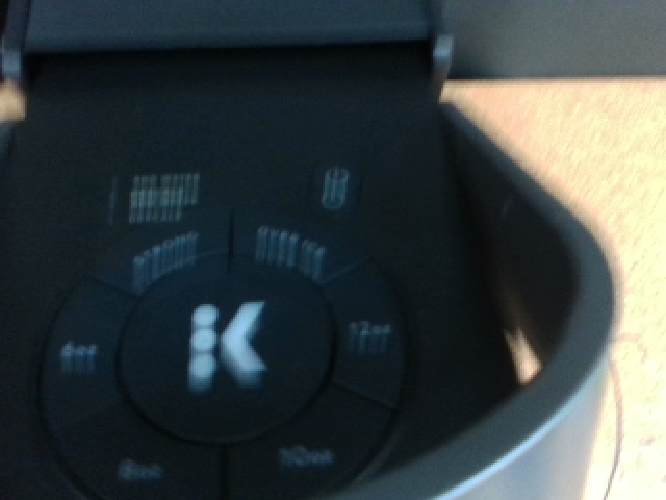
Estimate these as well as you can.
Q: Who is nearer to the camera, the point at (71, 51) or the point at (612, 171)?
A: point at (71, 51)
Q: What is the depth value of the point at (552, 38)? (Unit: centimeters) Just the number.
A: 49.9
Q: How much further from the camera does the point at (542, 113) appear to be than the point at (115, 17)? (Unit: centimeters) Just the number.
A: 36.5
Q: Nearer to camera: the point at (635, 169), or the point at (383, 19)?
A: point at (383, 19)
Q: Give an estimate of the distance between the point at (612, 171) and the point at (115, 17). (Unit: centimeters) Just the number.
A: 44.3
